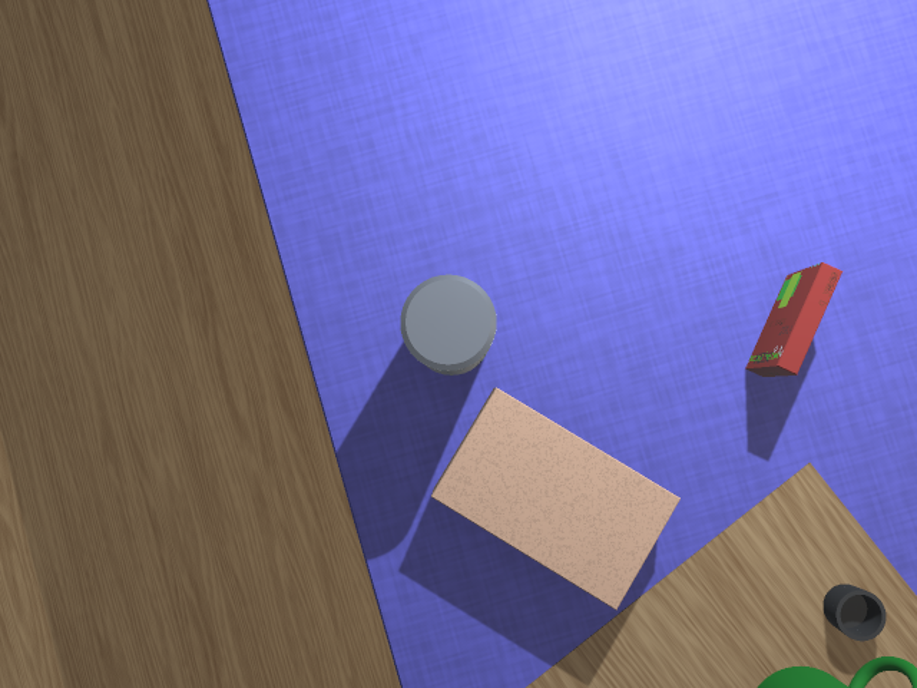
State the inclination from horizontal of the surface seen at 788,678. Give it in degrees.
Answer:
88°
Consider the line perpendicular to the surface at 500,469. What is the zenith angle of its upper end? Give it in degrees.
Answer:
0°
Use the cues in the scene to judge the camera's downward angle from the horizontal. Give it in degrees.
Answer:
86°
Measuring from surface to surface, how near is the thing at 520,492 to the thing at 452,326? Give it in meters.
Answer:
0.023 m
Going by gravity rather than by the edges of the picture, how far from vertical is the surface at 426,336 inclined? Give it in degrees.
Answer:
90°
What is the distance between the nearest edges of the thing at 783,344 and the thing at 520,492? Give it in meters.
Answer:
0.123 m
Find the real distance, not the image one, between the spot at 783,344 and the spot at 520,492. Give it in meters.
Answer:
0.230 m
